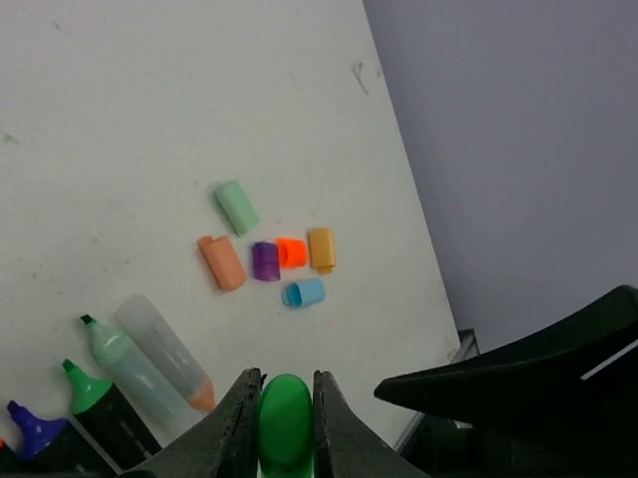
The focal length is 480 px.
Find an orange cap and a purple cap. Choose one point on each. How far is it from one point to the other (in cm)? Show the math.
Orange cap: pixel (294, 254), depth ≈ 43.3 cm
Purple cap: pixel (263, 252), depth ≈ 40.1 cm
Gap across the image ≈ 2.4 cm
Depth gap = 43.3 − 40.1 = 3.2 cm
Straight-line distance = √(gap across the image² + depth gap²) = √(2.4² + 3.2²) = 4.0 cm
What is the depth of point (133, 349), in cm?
29.0
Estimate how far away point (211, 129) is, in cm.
39.0
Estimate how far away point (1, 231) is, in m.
0.248
